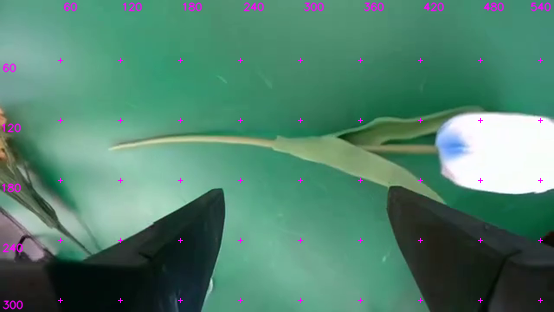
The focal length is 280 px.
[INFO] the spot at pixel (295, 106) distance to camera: 18.6 centimetres
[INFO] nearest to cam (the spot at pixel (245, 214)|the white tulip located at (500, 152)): The white tulip located at (500, 152)
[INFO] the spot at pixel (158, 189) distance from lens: 28.5 centimetres
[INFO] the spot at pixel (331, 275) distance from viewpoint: 21.6 centimetres
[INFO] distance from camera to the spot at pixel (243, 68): 19.6 centimetres
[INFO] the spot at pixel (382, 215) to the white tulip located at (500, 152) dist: 8.1 centimetres
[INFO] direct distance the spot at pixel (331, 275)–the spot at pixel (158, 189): 18.5 centimetres
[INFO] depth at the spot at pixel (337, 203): 19.4 centimetres
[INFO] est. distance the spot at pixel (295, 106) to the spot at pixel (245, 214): 10.6 centimetres
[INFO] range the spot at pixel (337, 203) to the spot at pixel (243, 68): 11.4 centimetres
